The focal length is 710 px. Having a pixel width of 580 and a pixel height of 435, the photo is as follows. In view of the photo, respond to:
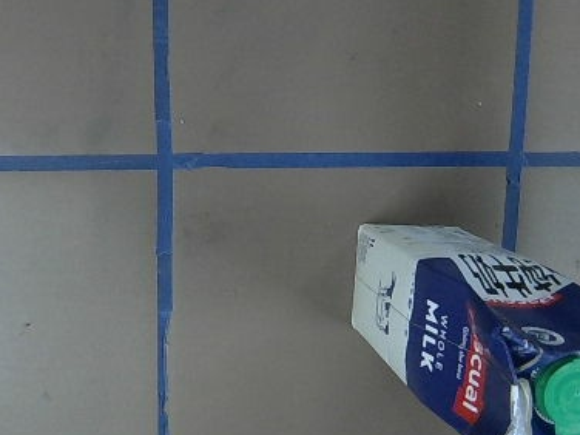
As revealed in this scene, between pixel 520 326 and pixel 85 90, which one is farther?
pixel 85 90

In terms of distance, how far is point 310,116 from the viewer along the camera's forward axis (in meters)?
0.479

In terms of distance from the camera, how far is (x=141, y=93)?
1.504 feet

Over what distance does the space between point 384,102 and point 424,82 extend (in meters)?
0.030

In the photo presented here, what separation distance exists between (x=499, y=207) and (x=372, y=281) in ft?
0.381

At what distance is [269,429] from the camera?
511 millimetres

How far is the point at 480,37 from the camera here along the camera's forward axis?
0.490 metres

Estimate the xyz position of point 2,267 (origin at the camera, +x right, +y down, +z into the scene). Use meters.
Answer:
(-0.193, 0.034, 0.462)

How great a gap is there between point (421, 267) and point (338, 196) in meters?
0.120

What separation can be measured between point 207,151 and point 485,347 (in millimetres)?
227

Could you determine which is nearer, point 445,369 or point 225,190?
point 445,369

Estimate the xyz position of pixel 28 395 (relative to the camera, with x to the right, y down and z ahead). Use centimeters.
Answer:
(-18.1, 12.4, 47.9)

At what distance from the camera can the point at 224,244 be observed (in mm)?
484

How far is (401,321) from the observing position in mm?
406

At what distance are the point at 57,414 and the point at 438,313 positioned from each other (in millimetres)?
278

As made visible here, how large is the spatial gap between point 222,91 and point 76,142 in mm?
102

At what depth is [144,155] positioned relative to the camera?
1.526 feet

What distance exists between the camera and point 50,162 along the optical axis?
1.495 ft

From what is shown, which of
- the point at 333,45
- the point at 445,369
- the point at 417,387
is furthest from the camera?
the point at 333,45

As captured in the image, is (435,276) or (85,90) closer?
(435,276)

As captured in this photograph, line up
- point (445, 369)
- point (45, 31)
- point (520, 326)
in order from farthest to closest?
point (45, 31), point (445, 369), point (520, 326)

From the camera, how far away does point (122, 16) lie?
1.472 feet

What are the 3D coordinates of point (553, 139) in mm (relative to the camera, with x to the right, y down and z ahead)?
(179, -53, 510)
